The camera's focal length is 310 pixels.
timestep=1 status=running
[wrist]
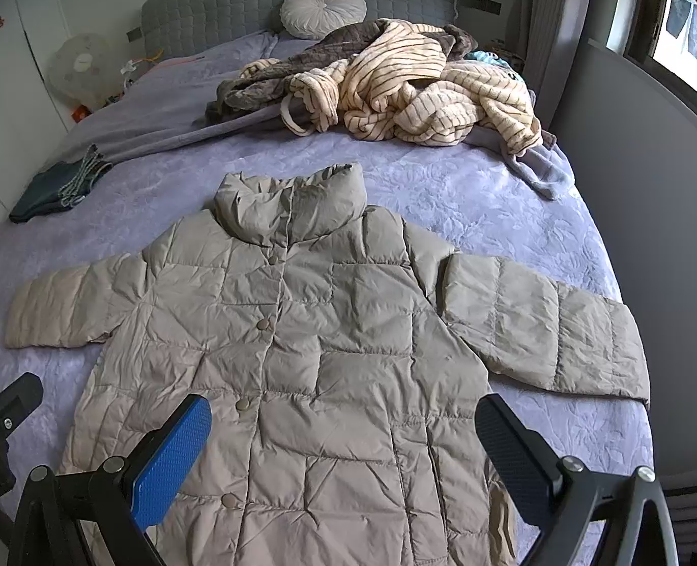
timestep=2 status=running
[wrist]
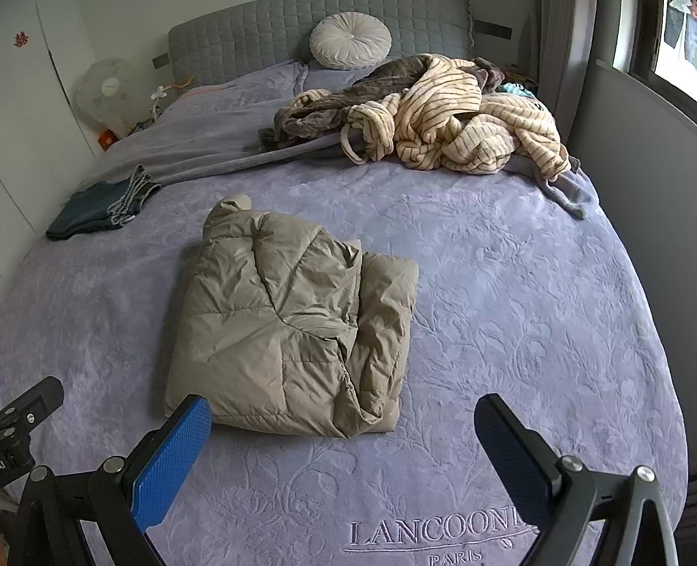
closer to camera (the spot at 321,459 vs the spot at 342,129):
spot at 321,459
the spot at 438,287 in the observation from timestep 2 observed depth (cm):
46.5
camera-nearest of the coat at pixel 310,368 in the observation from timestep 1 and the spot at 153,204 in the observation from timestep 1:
coat at pixel 310,368 in the observation from timestep 1
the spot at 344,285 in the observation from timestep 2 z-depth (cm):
36.4
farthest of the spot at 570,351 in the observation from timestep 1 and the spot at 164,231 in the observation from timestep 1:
spot at 164,231 in the observation from timestep 1
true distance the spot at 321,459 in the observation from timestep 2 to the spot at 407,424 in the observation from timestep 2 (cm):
10.9
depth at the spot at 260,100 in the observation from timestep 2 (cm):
110.3
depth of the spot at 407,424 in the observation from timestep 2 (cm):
33.7
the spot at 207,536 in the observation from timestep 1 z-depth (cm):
19.3
